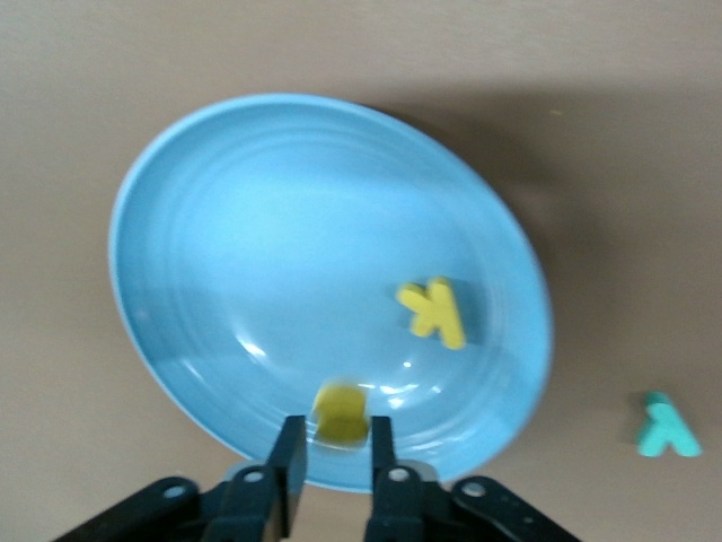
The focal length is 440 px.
Measure the width of the blue plate from the image. (in mm)
191 mm
What's the depth to the blue plate, in mm?
197 mm
